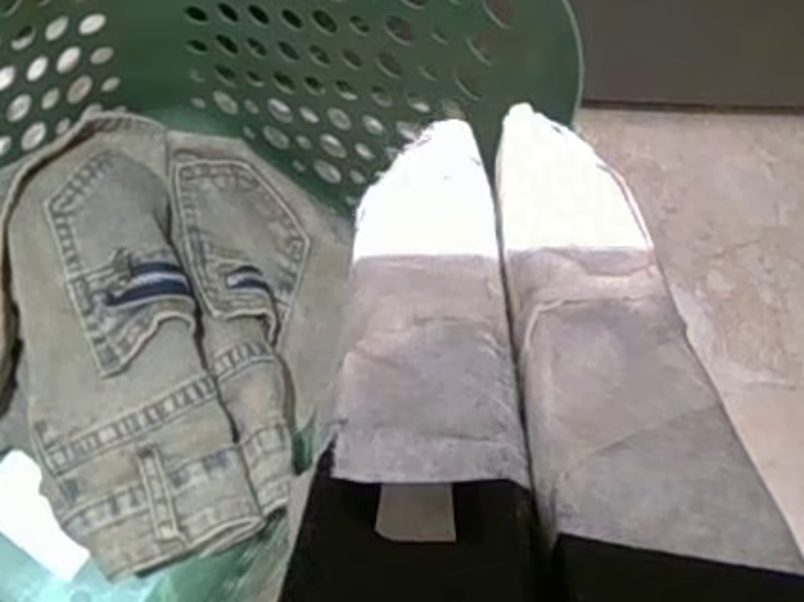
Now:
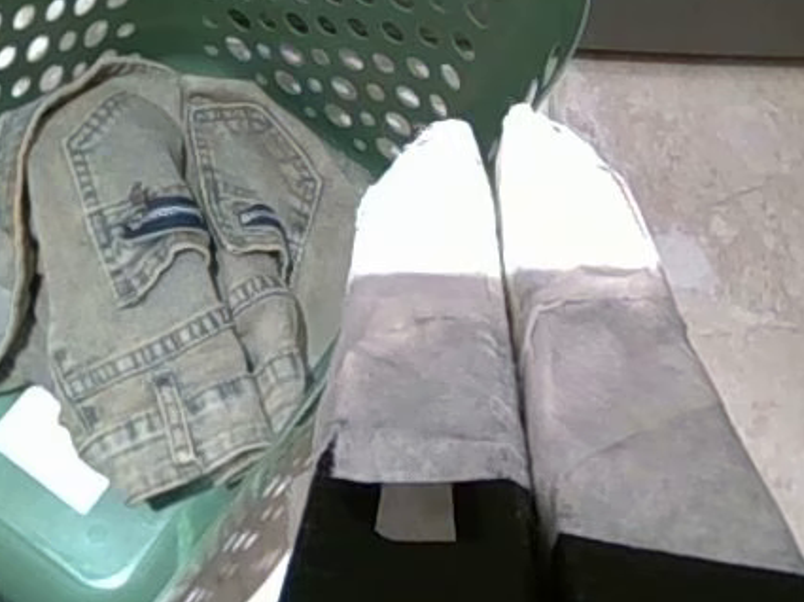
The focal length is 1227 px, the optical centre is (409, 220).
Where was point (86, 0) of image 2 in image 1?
[68, 58]
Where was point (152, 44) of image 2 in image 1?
[138, 97]
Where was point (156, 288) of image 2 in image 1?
[139, 357]
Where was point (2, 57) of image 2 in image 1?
out of view
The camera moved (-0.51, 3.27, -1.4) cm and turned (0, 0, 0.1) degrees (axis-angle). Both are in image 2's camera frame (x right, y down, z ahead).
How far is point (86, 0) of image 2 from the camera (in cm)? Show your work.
Same point in image 1: (68, 58)
Lens distortion: small
With the camera's turn undone = (68, 58) rotated by (0, 0, -0.1) degrees = (68, 59)
Disparity in y = 59 − 0 = 59 px
Pixels from centre = 59 − 220 = -161 px
Depth = (focal length × move down − pixels from centre × move ahead) ÷ disparity = (1227 × 3.27 − (-161) × (-1.4)) ÷ 59 = (4012.29 − 225.4) ÷ 59 = 3786.89 ÷ 59 = 64.2 cm
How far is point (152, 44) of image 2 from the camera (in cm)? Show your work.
Same point in image 1: (138, 97)
Lens distortion: small
With the camera's turn undone = (138, 97) rotated by (0, 0, -0.1) degrees = (138, 97)
Disparity in y = 97 − 44 = 53 px
Pixels from centre = 97 − 220 = -123 px
Depth = (focal length × move down − pixels from centre × move ahead) ÷ disparity = (1227 × 3.27 − (-123) × (-1.4)) ÷ 53 = (4012.29 − 172.2) ÷ 53 = 3840.09 ÷ 53 = 72.5 cm
